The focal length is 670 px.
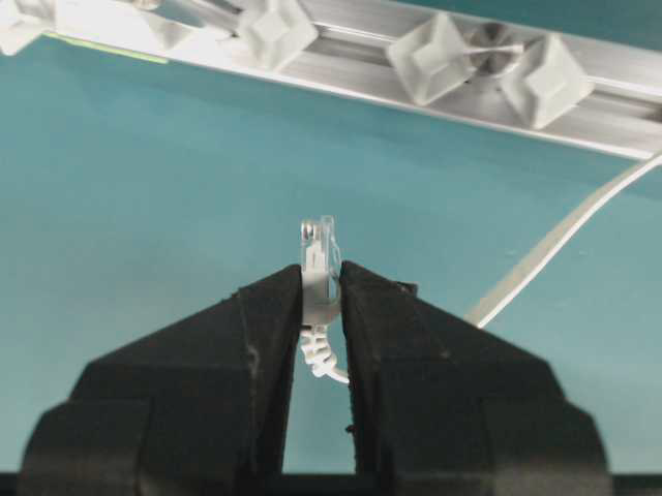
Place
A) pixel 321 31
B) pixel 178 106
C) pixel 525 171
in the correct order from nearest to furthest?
1. pixel 321 31
2. pixel 525 171
3. pixel 178 106

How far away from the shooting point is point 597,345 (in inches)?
9.03

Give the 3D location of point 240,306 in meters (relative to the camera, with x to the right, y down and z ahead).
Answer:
(-0.014, 0.008, 0.111)

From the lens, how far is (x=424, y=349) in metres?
0.09

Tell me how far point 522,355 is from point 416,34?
0.13 metres

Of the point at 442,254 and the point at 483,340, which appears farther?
the point at 442,254

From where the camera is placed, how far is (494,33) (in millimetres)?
192

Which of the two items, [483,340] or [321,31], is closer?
[483,340]

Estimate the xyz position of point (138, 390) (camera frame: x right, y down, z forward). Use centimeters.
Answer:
(-2.2, 1.5, 7.7)

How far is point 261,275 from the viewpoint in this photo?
250mm

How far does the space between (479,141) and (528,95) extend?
0.04 m

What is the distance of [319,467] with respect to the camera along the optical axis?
0.26 meters

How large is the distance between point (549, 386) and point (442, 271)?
0.514ft

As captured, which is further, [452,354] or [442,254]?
[442,254]

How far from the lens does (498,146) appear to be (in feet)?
0.74

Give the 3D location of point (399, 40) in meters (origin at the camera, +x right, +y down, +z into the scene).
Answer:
(0.021, -0.063, 0.196)

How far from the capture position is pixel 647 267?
22.3cm

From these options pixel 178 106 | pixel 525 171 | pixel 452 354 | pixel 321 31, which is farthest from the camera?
pixel 178 106

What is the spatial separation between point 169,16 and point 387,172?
8.8cm

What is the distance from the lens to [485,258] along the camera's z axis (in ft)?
0.76

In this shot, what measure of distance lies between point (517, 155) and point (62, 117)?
0.17m

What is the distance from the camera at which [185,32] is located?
20.8cm

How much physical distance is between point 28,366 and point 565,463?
0.837 ft
